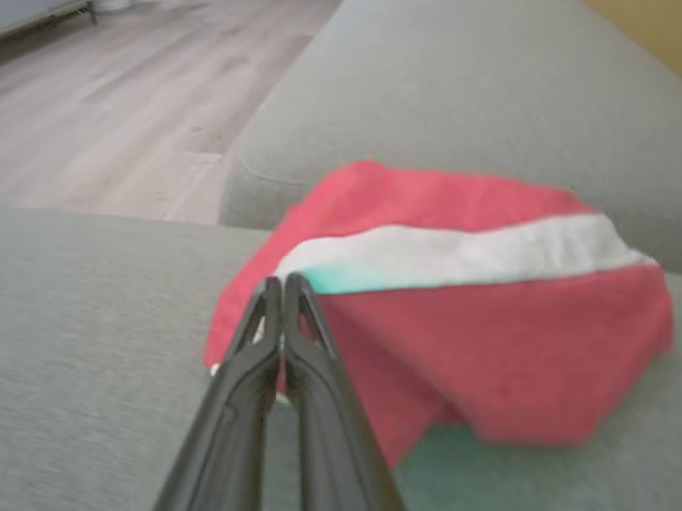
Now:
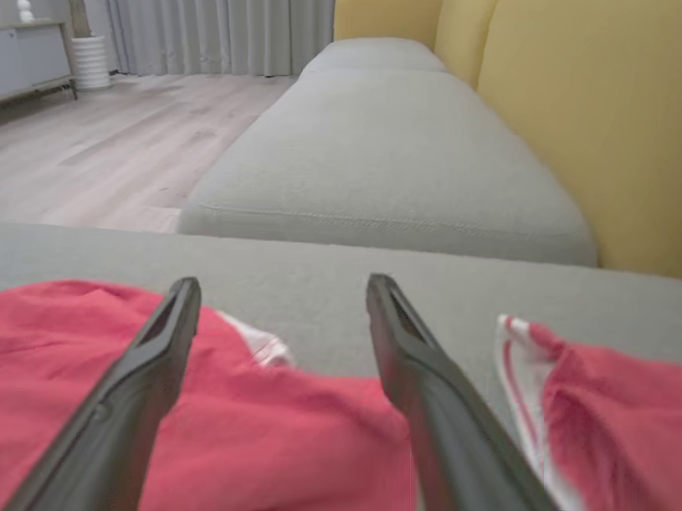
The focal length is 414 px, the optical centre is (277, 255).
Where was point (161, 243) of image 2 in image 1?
[219, 255]
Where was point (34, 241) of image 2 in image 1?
[37, 249]
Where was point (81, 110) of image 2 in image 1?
[101, 36]
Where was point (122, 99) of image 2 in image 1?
[145, 22]
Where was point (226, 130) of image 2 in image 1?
[261, 54]
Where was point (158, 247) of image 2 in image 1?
[214, 261]
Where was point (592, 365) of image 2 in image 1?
out of view
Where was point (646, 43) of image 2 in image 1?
out of view
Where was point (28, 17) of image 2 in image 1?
out of view
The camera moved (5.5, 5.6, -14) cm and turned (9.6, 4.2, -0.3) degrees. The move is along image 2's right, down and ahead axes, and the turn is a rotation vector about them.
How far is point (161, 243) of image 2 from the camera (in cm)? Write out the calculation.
In image 1: (219, 255)
Lens distortion: small
Corrected for the turn = (219, 255) rotated by (-9.6, -4.2, 0.3) degrees = (186, 325)
Disparity in y = 325 - 243 = 82 px
Pixels from centre = 325 - 255 = 70 px
Depth = (focal length × move down - pixels from centre × move ahead) / disparity = (414 × 5.6 - 70 × (-14)) / 82 = (2318.4 - (-980)) / 82 = 3298.4 / 82 = 40.2 cm
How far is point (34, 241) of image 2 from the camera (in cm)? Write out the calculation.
In image 1: (37, 249)
Lens distortion: small
Corrected for the turn = (37, 249) rotated by (-9.6, -4.2, 0.3) degrees = (-9, 319)
Disparity in y = 319 - 241 = 78 px
Pixels from centre = 319 - 255 = 64 px
Depth = (focal length × move down - pixels from centre × move ahead) / disparity = (414 × 5.6 - 64 × (-14)) / 78 = (2318.4 - (-896)) / 78 = 3214.4 / 78 = 41.2 cm
